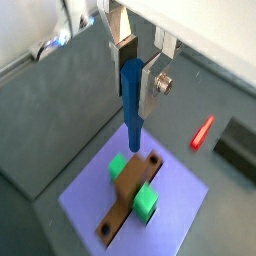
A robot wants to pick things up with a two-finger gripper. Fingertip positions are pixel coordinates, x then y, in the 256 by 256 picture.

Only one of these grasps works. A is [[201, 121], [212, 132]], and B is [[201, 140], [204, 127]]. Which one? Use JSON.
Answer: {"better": "A", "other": "too_narrow"}

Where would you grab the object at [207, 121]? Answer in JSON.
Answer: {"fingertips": [[196, 128], [209, 139]]}

